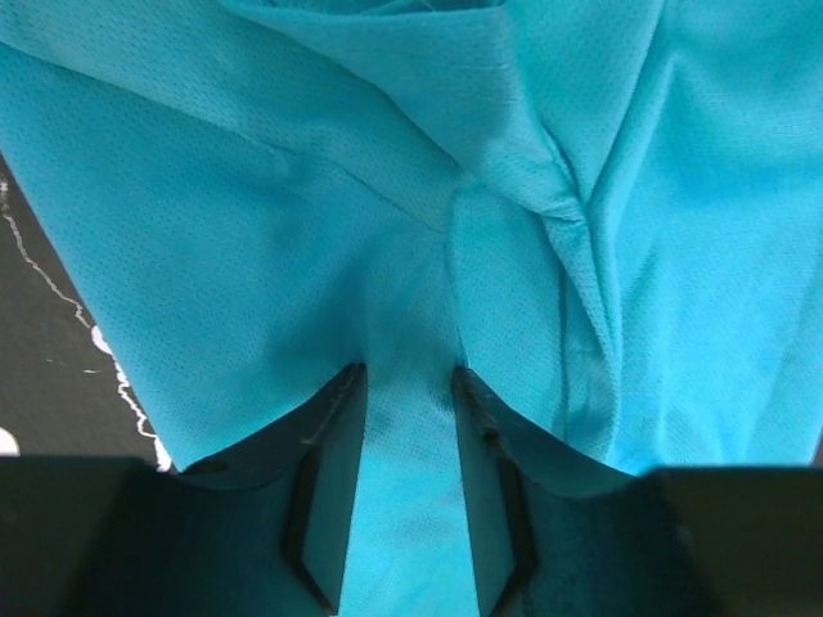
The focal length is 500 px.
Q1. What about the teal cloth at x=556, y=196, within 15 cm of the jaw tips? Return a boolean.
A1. true

